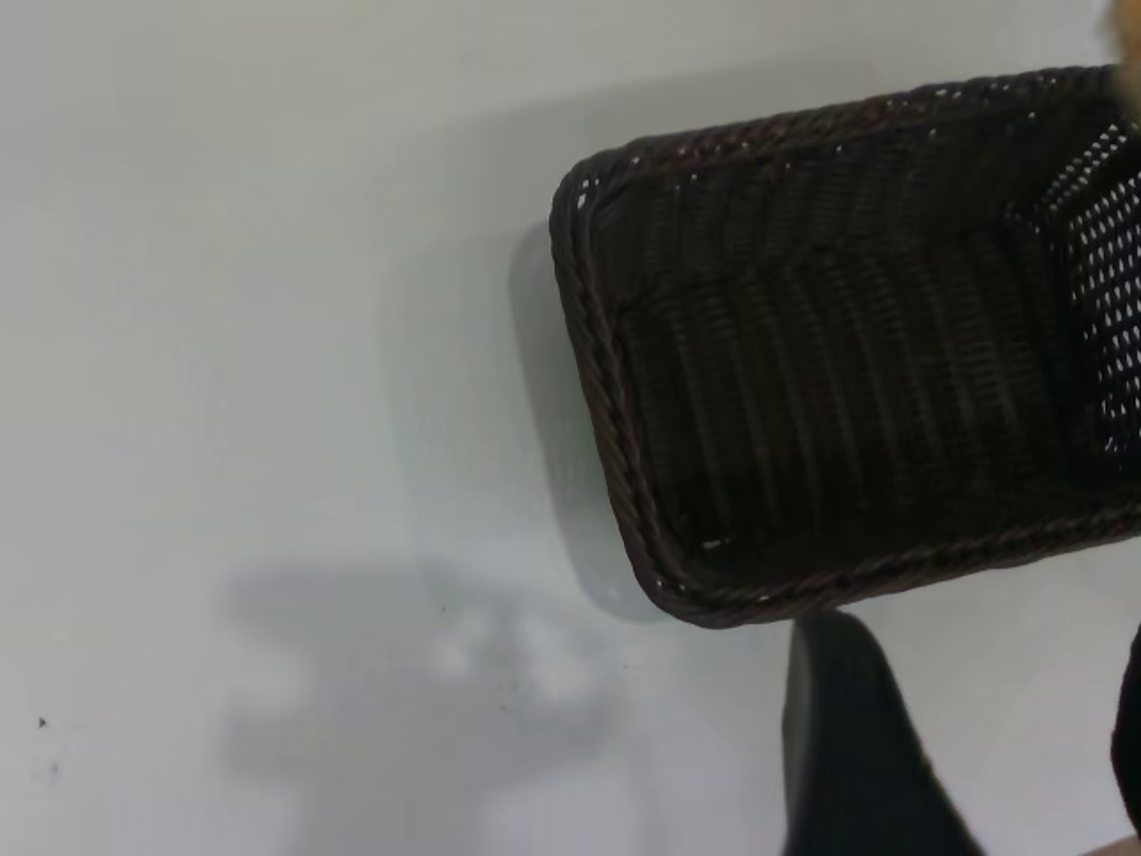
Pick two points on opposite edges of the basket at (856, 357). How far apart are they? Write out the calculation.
Real size ~ 19.5 cm
Opposite edges: (829, 105), (919, 585)
Size in pixels = sqrt((919 - 829)**2 + (585 - 105)**2) = 488 px
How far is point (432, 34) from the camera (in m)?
0.544
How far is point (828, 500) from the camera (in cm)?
51.1
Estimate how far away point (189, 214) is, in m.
0.512
